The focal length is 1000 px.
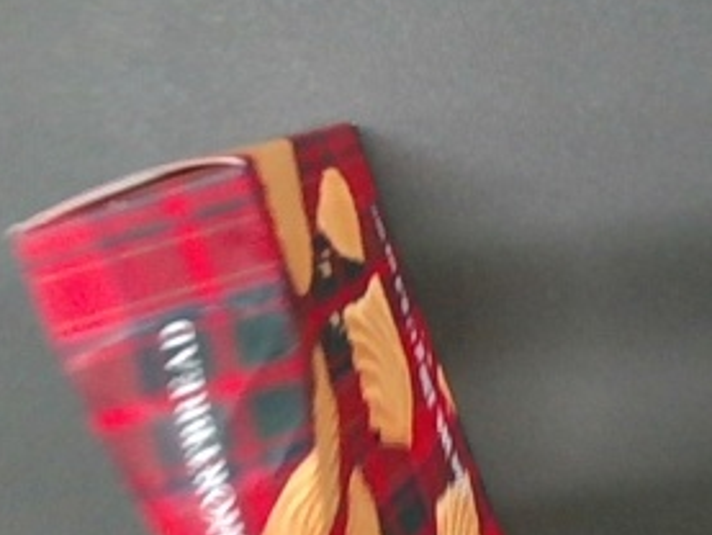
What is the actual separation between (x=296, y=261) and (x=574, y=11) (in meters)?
0.108

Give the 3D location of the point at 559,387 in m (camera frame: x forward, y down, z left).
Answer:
(0.256, 0.031, -0.053)

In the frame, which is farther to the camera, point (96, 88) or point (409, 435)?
point (96, 88)

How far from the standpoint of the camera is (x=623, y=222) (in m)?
0.249

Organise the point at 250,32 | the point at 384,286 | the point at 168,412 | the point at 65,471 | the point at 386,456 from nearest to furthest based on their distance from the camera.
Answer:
the point at 168,412 → the point at 386,456 → the point at 384,286 → the point at 250,32 → the point at 65,471

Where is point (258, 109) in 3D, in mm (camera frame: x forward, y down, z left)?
(260, -39, 24)

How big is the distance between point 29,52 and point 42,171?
30mm

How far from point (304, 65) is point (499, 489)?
121mm

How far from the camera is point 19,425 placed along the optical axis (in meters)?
0.281

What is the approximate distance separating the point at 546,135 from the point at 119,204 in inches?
4.93

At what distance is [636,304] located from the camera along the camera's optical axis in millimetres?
250

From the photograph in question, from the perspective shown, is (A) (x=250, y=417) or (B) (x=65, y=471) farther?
(B) (x=65, y=471)

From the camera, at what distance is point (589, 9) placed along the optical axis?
244 millimetres

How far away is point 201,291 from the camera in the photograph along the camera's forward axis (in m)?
0.159

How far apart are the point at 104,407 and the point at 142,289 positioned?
0.020 metres

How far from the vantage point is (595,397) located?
25.5 cm

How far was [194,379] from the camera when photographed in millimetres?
158

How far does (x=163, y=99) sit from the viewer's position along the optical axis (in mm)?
263

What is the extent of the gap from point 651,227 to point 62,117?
0.153 m

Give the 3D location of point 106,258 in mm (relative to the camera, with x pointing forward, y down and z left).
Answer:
(158, -1, 38)

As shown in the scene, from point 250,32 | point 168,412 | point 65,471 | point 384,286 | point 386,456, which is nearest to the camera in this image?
point 168,412

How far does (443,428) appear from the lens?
0.247 metres

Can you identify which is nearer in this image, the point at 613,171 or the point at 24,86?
the point at 613,171
